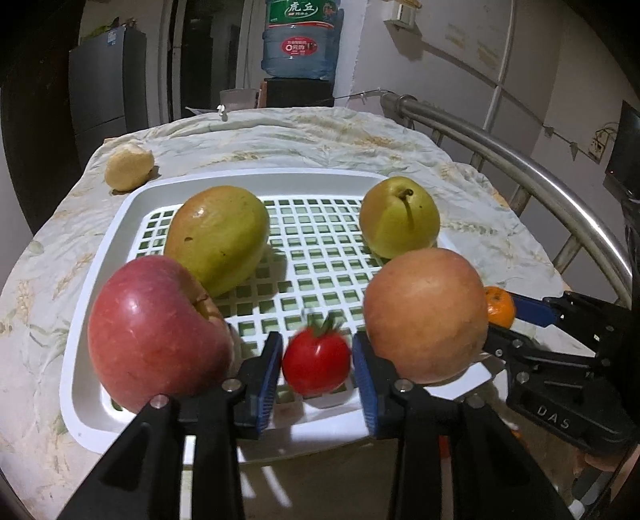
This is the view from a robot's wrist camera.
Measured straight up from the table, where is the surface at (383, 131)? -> 0.6 inches
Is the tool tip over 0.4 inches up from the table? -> Yes
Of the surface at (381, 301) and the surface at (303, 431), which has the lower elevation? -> The surface at (303, 431)
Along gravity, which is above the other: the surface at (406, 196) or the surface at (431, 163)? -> The surface at (406, 196)
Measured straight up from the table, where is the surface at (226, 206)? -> 2.6 inches
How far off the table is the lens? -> 5.9 inches
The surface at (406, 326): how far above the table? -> 2.3 inches
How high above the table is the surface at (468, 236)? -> 0.0 inches
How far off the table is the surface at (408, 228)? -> 1.9 inches
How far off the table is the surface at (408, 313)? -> 2.5 inches
